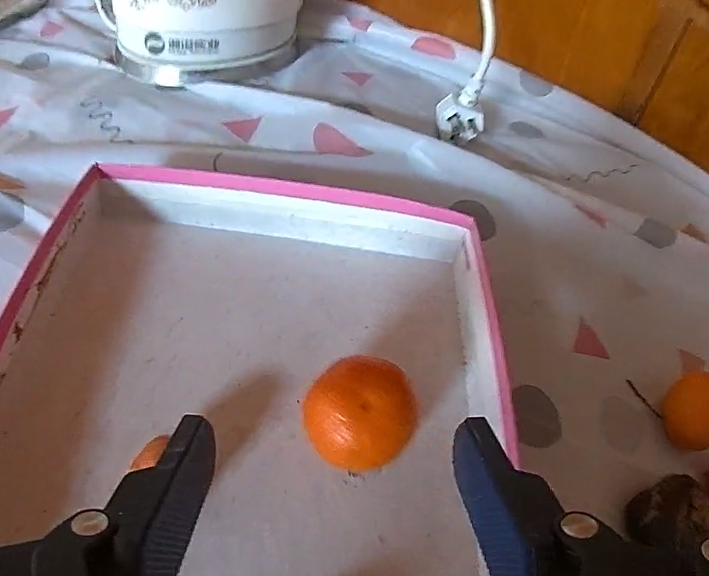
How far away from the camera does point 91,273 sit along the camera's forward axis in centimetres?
20.3

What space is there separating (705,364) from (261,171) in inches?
11.49

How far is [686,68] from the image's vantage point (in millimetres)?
327

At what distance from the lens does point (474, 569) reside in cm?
15.5

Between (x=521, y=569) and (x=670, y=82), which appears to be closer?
(x=521, y=569)

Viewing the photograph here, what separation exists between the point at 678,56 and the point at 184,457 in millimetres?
451

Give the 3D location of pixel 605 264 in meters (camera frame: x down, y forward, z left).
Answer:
(-0.014, 0.281, -0.155)

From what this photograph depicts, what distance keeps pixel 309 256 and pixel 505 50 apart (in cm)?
28.9

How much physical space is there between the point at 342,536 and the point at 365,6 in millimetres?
417

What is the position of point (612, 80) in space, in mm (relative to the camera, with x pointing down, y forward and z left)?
(-180, 367, -226)

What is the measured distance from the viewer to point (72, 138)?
0.875 ft

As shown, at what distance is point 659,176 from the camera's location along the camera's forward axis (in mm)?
356

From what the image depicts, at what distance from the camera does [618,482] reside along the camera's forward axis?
193mm

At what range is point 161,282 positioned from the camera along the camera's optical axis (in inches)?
8.21

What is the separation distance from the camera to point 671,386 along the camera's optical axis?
0.238 meters

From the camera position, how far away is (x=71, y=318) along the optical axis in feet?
0.612

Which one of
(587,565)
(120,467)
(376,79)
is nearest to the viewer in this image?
(587,565)

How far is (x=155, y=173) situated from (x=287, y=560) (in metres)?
0.175

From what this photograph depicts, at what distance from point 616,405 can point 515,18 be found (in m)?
0.320

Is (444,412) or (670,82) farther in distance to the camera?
(670,82)

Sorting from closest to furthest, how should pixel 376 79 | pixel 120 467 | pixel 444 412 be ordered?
pixel 120 467 < pixel 444 412 < pixel 376 79

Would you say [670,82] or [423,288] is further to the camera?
[670,82]

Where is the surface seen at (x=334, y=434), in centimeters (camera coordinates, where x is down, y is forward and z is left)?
(4.6, 15.4, 0.6)
